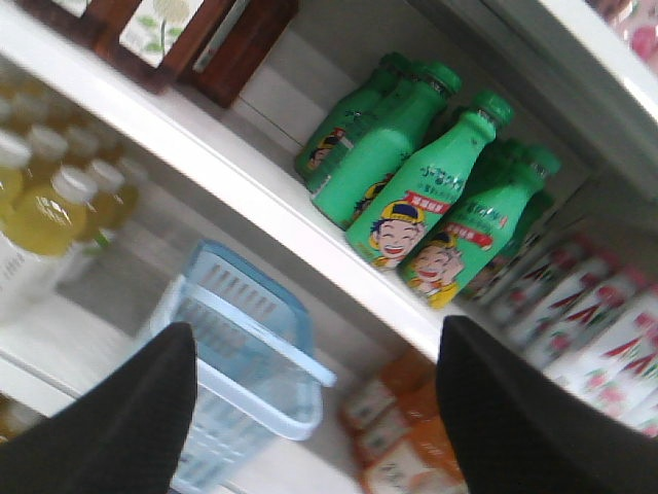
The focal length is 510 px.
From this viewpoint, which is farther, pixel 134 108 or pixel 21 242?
pixel 21 242

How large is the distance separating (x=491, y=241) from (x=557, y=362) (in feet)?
0.858

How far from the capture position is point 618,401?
686 mm

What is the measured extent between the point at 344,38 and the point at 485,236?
13.47 inches

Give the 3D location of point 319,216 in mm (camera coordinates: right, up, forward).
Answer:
(3, 12, 550)

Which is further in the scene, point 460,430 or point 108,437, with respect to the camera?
point 460,430

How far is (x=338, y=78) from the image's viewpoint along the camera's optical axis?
2.413 ft

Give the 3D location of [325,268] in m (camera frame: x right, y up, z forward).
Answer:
(0.008, -0.040, 0.502)

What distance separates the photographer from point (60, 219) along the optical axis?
51.4 cm

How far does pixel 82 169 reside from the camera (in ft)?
1.776

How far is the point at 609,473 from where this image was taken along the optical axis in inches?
2.38

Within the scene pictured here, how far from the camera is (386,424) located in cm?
79.4

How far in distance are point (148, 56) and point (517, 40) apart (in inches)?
14.65

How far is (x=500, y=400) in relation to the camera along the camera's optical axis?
86 mm

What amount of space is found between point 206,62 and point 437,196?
1.232ft

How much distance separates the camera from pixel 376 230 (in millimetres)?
517

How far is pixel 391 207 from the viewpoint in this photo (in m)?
0.511

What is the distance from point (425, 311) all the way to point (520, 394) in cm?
48.9

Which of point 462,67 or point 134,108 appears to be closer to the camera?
point 134,108

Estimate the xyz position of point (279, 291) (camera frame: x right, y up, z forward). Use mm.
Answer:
(-54, -93, 729)

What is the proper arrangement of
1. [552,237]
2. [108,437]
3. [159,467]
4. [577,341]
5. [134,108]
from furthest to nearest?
[552,237] → [577,341] → [134,108] → [159,467] → [108,437]

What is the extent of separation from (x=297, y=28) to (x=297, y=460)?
62.2 cm

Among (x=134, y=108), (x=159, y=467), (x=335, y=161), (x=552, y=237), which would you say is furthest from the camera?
(x=552, y=237)
